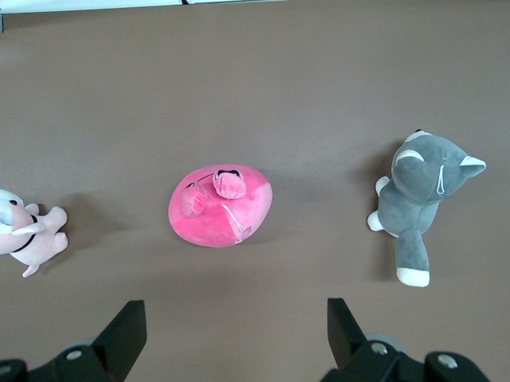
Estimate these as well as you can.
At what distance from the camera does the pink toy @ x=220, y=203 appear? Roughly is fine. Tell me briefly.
489 millimeters, roughly.
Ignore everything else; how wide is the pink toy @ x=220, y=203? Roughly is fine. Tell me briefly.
Approximately 168 millimeters.
